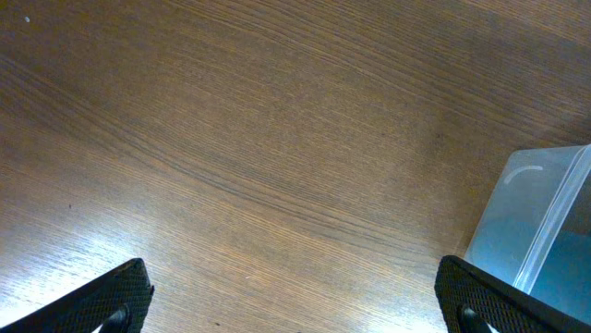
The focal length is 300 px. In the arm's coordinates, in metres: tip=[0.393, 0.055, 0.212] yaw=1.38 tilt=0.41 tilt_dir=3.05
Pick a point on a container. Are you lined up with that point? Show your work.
Container: pixel (530, 245)
Going straight down, the gripper lands at: (303, 189)
Offset right in the image: about 0.161 m
Offset up in the image: about -0.024 m
Image right, in the arm's axes = (cos(yaw), sin(yaw)) = (cos(1.38), sin(1.38)) = (0.190, 0.982)
Image up, in the arm's axes = (-sin(yaw), cos(yaw)) = (-0.982, 0.190)
Move = offset right * image right + offset up * image up = 0.161 * (0.190, 0.982) + (-0.024) * (-0.982, 0.190) = (0.054, 0.154) m
New position = tip + move = (0.393, 0.055) + (0.054, 0.154) = (0.447, 0.209) m
Length of the move = sqrt(0.054^2 + 0.154^2) = 0.163 m
Lined up (within 0.02 m)? 0.163 >= 0.02, so no
